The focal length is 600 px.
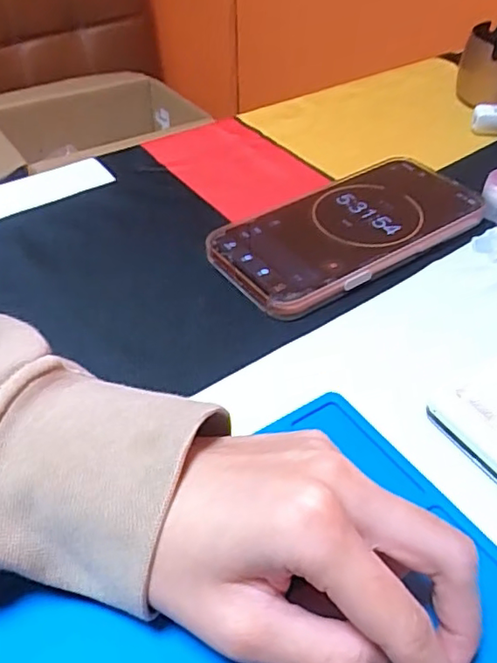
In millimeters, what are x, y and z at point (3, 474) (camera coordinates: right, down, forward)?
(-78, 46, 190)

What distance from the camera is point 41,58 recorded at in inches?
44.57

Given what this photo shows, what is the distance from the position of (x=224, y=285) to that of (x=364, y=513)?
19.4 cm

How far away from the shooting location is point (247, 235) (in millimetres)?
354

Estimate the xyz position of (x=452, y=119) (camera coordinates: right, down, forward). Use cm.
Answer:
(17.4, -18.0, 51.2)

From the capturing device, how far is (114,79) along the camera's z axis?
1042mm

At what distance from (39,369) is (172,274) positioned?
5.87 inches

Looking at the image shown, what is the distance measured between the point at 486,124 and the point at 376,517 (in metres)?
0.391

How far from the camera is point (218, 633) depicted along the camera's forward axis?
166 millimetres

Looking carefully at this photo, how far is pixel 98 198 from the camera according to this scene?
41.2 centimetres

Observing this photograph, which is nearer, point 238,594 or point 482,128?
point 238,594

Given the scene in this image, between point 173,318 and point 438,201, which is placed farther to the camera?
point 438,201

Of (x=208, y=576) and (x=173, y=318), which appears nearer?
(x=208, y=576)

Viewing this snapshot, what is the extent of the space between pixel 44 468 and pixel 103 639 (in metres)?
0.063

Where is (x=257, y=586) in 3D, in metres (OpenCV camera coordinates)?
(0.003, 0.074, 0.169)

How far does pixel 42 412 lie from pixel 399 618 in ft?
0.422

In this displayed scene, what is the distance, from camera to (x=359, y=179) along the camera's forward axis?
0.394 metres

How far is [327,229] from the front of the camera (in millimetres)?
358

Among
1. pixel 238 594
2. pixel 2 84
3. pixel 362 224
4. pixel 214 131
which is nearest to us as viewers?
pixel 238 594

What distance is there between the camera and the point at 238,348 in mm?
301

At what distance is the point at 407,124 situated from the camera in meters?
0.504

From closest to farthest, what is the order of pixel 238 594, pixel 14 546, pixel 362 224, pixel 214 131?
pixel 238 594 → pixel 14 546 → pixel 362 224 → pixel 214 131
